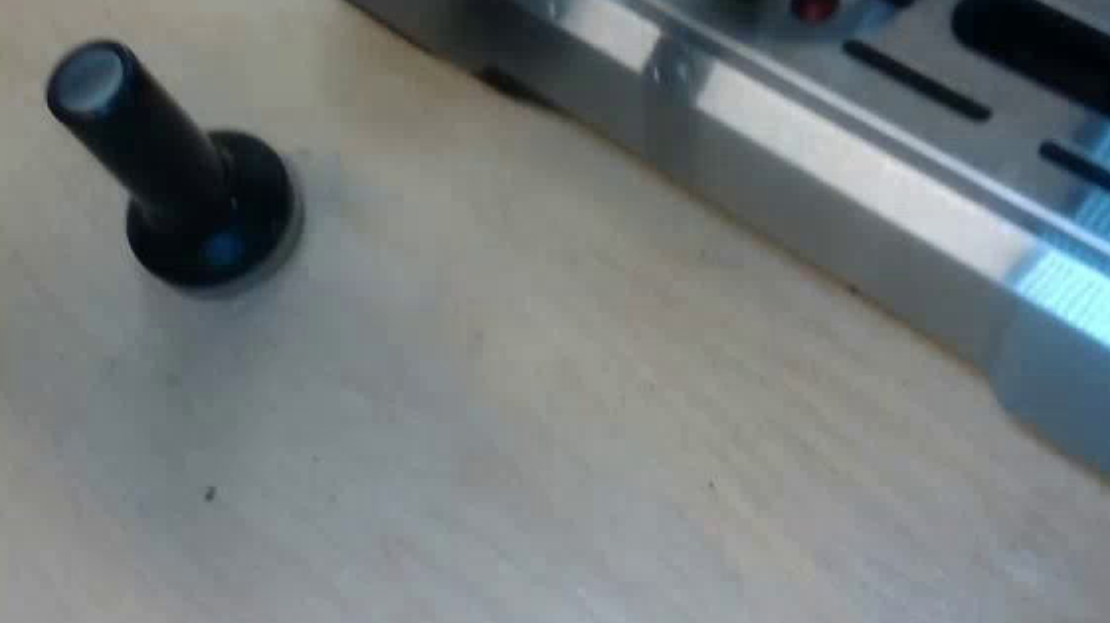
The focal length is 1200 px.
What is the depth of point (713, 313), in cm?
31.5
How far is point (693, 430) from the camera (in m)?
0.31
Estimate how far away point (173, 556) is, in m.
0.33
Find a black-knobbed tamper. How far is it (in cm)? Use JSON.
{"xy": [175, 169], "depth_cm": 32.0}
